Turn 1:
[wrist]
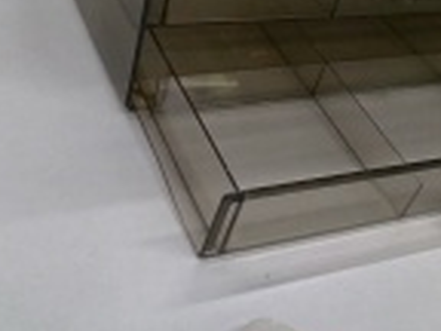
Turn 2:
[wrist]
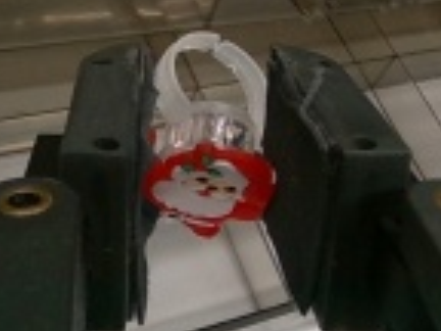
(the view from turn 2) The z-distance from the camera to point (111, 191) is 78 millimetres.
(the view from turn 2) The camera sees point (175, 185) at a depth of 93 millimetres.
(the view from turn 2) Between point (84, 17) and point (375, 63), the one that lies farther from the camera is point (375, 63).
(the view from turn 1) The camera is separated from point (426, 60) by 323 millimetres.
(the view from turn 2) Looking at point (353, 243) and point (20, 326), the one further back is point (353, 243).
